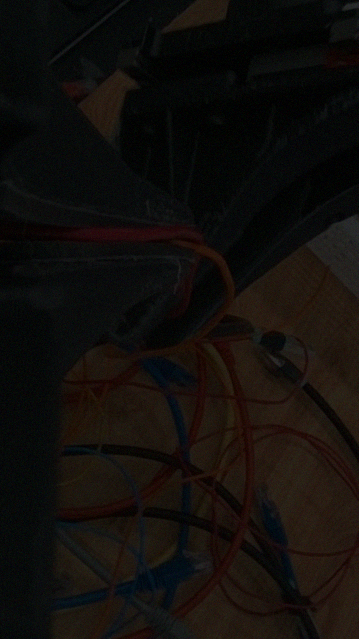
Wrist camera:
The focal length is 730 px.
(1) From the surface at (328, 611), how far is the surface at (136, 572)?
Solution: 141 mm
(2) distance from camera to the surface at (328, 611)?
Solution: 510 mm
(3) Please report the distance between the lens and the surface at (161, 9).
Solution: 566 mm
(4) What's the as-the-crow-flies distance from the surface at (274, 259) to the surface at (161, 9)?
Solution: 387 mm
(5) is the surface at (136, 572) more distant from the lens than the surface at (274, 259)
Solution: yes
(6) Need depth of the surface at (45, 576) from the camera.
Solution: 36 mm
